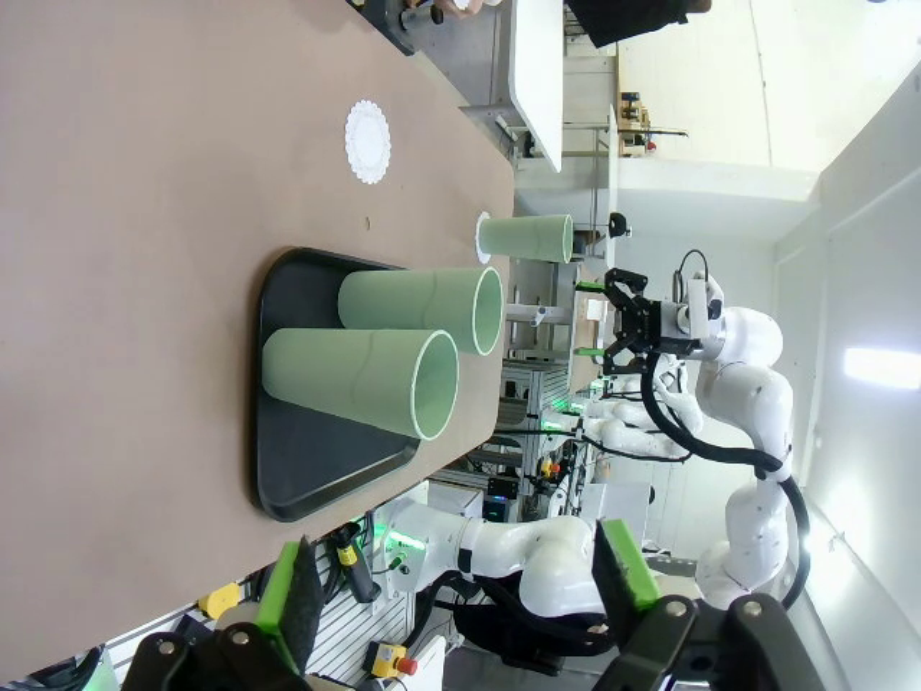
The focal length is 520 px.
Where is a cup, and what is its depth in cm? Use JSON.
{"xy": [389, 380], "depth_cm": 37.2}
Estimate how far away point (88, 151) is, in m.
0.26
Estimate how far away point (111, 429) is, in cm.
29.8
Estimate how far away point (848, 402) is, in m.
2.74
